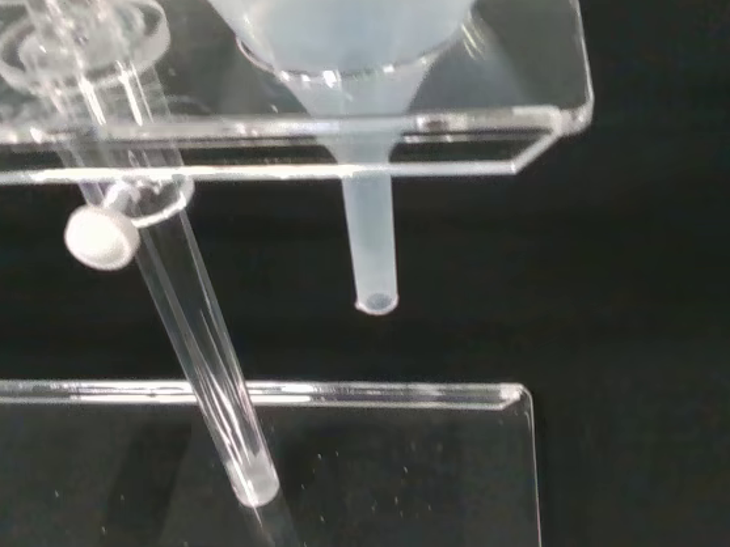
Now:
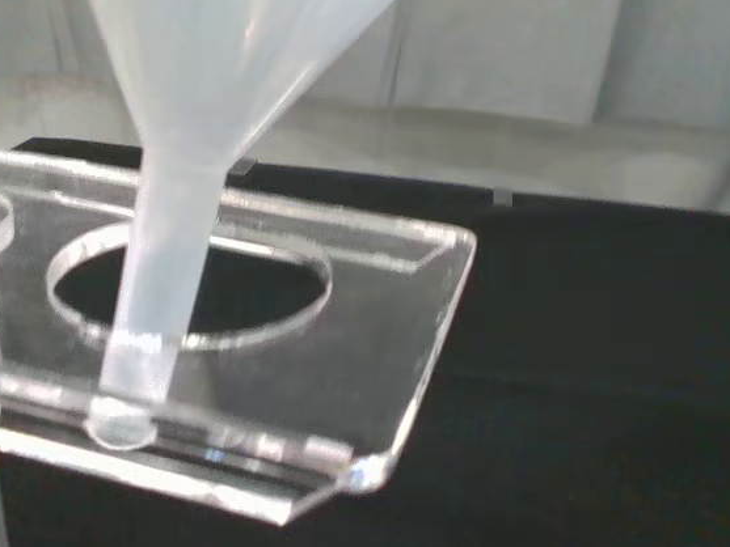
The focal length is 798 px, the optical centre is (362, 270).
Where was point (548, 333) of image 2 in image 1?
[620, 62]
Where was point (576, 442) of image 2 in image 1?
[659, 180]
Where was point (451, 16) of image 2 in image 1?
out of view
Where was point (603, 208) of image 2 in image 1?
out of view
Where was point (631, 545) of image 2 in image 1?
[723, 275]
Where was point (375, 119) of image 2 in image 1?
out of view
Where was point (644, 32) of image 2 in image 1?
out of view
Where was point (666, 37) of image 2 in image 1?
out of view
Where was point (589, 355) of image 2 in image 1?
[666, 80]
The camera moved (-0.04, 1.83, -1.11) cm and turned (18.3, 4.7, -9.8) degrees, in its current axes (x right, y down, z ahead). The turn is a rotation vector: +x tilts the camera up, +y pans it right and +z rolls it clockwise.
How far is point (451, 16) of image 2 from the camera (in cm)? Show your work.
Same point in image 1: out of view, so can't triangulate
Depth by eye ≈ 92.7 cm
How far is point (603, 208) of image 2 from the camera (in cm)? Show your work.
Same point in image 1: out of view, so can't triangulate
Depth by eye ≈ 71.8 cm
